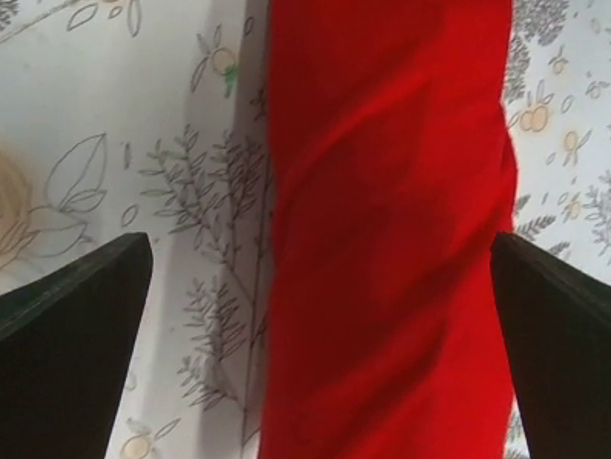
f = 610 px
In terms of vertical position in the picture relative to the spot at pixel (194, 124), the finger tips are further down.
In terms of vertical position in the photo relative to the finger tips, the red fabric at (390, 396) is further down.
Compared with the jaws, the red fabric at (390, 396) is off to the right.
